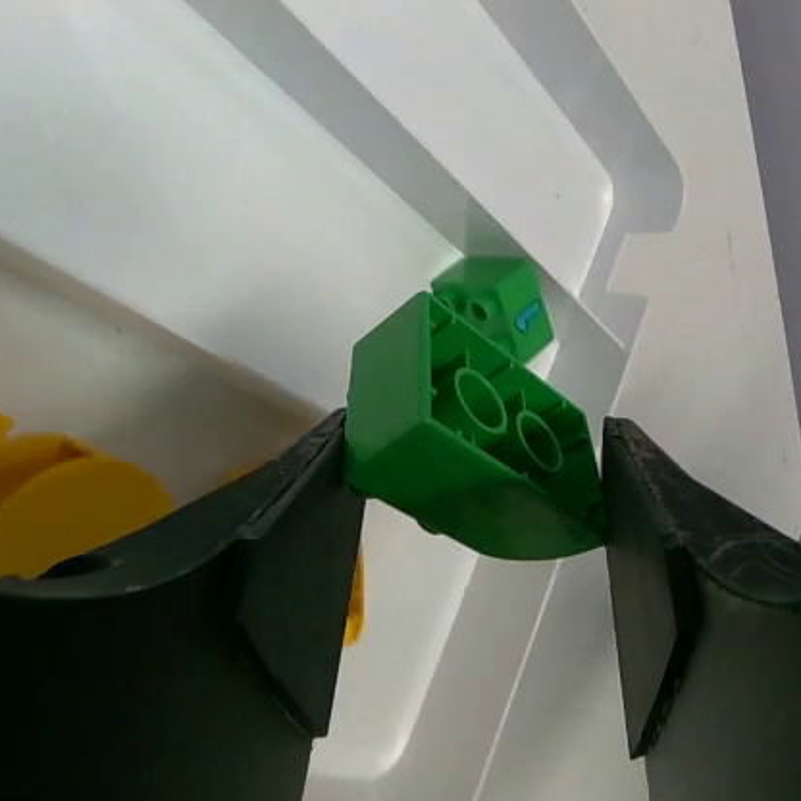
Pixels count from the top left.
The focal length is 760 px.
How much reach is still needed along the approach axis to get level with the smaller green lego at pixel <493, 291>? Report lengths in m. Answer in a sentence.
Ignoring sideways offset, the smaller green lego at pixel <493, 291> is ahead of the fingertips along the gripper's pointing direction by 0.088 m.
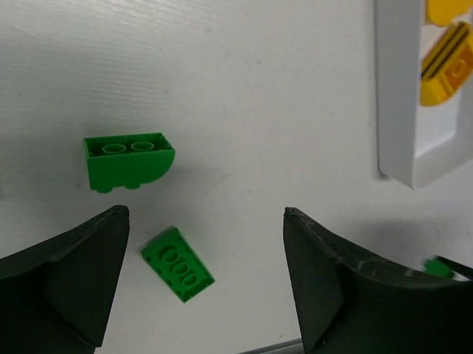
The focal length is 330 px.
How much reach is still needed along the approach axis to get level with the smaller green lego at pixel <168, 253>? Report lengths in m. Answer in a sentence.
Ignoring sideways offset, the smaller green lego at pixel <168, 253> is ahead of the fingertips along the gripper's pointing direction by 0.028 m.
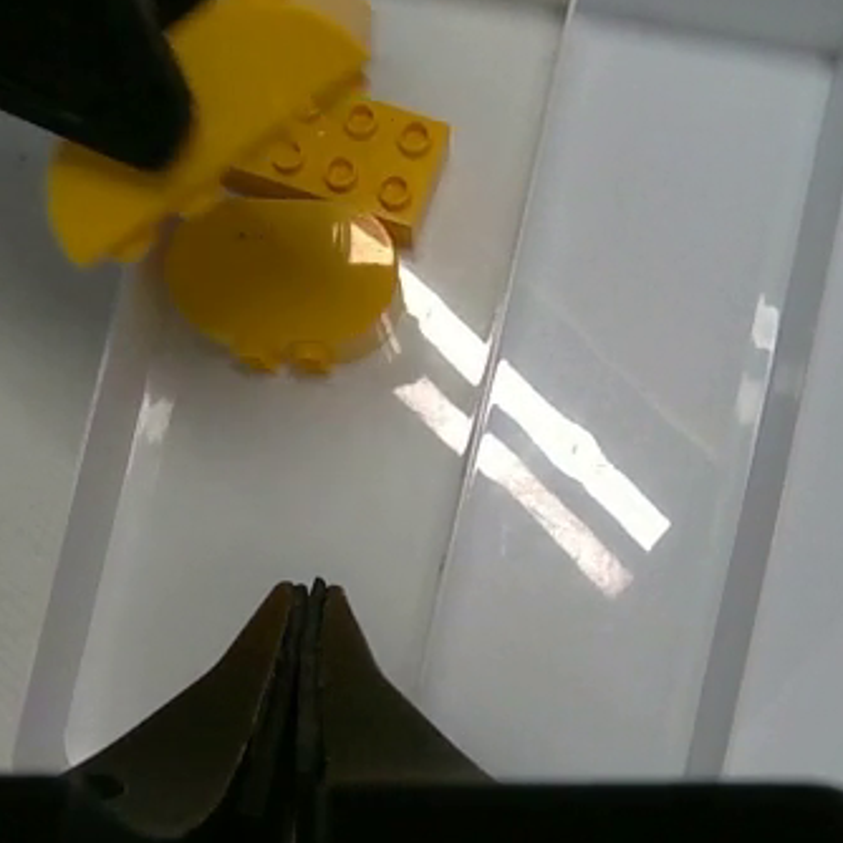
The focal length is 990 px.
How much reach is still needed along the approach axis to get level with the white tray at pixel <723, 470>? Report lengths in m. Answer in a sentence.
Ignoring sideways offset, the white tray at pixel <723, 470> is ahead of the fingertips along the gripper's pointing direction by 0.105 m.
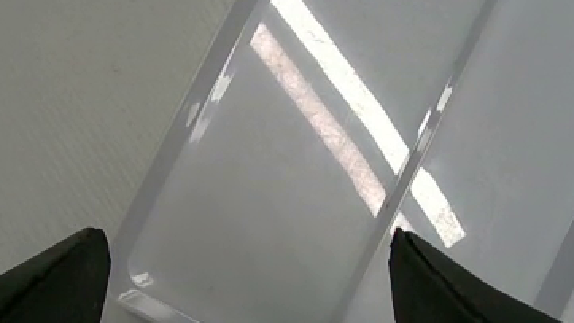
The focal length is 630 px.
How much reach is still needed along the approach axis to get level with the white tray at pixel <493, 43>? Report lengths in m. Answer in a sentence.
Ignoring sideways offset, the white tray at pixel <493, 43> is ahead of the fingertips along the gripper's pointing direction by 0.155 m.
